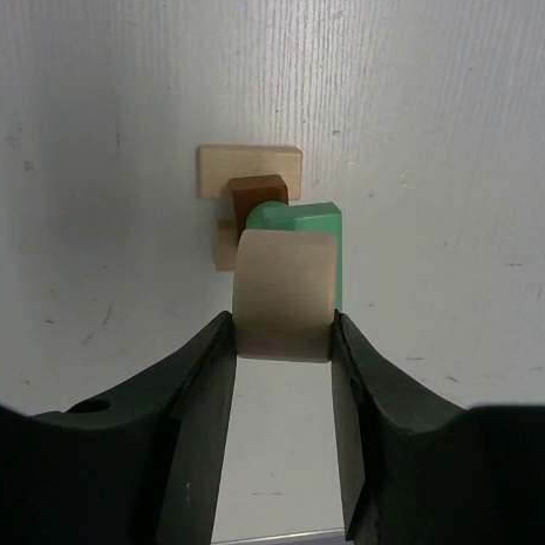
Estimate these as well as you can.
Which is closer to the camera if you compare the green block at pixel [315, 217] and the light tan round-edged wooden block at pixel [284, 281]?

the light tan round-edged wooden block

